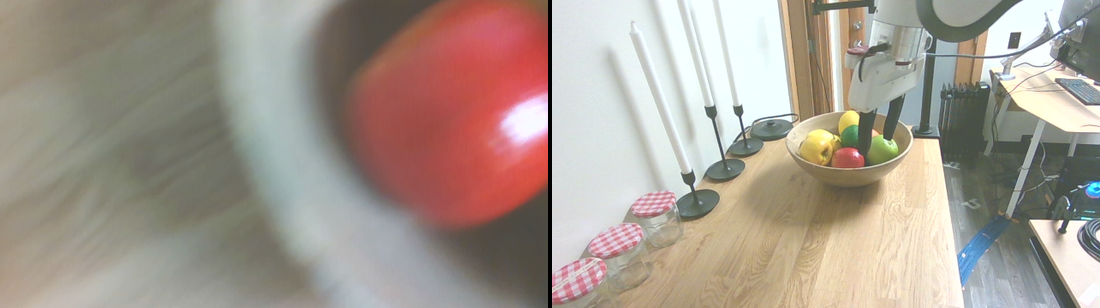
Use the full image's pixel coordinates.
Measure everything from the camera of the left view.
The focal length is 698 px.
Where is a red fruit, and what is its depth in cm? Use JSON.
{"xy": [455, 110], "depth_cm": 23.3}
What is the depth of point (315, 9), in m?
0.285
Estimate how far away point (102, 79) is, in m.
0.375
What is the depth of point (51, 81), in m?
0.381
